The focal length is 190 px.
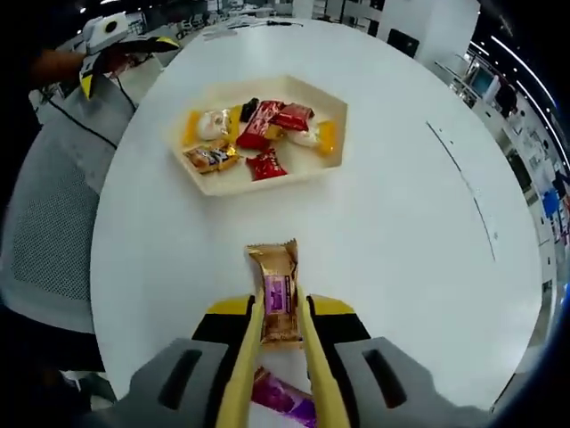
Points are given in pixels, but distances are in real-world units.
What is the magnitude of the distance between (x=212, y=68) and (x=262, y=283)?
46.1 cm

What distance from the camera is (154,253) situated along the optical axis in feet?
0.49

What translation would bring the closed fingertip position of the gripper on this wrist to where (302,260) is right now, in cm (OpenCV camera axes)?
(0.5, -1.7, 2.4)

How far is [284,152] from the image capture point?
18.8 centimetres

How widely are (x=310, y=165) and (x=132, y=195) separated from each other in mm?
212

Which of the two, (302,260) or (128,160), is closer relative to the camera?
(302,260)

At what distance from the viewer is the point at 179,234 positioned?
6.23 inches

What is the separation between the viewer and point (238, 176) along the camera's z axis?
0.579ft

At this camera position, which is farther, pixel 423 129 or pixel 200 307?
pixel 423 129

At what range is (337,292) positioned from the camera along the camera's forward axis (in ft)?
0.46

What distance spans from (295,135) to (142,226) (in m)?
0.19

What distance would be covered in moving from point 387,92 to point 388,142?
19.5 centimetres

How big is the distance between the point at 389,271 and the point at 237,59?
0.53 metres

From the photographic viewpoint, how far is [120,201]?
0.562 ft

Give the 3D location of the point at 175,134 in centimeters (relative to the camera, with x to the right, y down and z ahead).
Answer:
(-12.5, -9.5, 18.2)

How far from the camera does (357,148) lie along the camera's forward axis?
20.8 centimetres

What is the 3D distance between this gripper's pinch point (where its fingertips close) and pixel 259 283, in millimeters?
33

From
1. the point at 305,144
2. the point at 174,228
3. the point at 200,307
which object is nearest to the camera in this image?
the point at 200,307

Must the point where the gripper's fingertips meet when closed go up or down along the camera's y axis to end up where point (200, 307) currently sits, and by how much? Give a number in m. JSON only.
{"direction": "down", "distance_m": 0.021}

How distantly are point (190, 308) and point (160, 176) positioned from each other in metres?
0.15

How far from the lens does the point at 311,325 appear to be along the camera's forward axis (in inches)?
2.89

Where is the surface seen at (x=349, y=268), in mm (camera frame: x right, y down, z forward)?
(57, 46, 149)

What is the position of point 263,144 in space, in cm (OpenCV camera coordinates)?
(-2.0, -7.3, 18.5)

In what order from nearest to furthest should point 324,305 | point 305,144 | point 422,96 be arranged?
point 324,305
point 305,144
point 422,96

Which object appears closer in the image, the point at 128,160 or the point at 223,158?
the point at 223,158

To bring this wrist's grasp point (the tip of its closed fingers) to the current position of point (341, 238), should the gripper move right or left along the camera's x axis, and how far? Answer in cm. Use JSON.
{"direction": "right", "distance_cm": 4.1}

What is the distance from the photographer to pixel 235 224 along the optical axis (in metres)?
0.16
